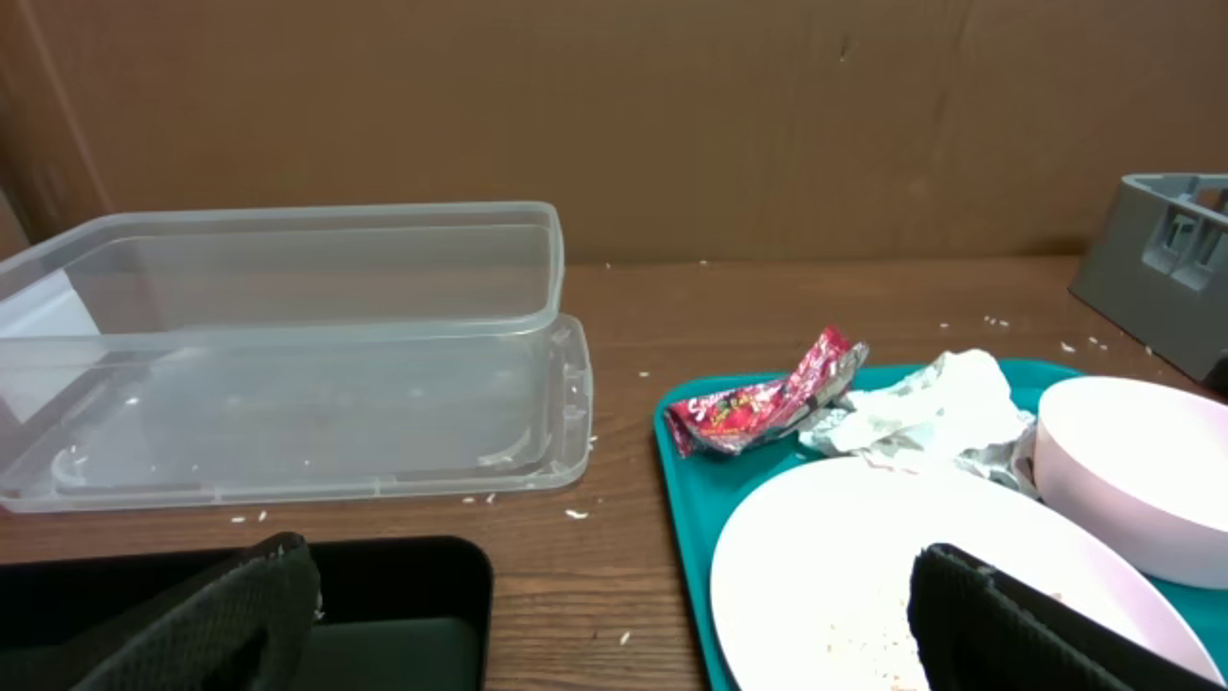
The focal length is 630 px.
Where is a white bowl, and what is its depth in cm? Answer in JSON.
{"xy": [1133, 434], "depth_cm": 34.6}
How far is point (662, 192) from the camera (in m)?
0.59
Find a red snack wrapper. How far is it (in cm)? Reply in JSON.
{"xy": [732, 421], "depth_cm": 36.5}
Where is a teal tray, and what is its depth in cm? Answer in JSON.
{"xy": [710, 482], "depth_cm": 34.6}
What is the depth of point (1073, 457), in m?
0.29
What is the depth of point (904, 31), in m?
0.52
